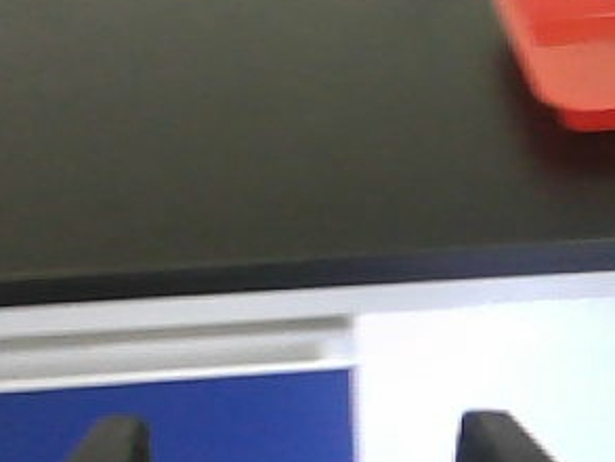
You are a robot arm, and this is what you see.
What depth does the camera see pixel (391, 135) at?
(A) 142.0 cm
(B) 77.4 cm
B
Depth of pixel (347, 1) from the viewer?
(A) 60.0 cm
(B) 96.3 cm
B
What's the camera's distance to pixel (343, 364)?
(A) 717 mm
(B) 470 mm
A
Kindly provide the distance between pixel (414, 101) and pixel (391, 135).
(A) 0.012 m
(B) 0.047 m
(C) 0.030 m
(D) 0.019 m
C
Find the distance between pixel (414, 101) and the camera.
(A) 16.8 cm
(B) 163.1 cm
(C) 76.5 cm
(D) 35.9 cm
C
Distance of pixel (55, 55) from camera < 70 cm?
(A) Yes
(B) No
B
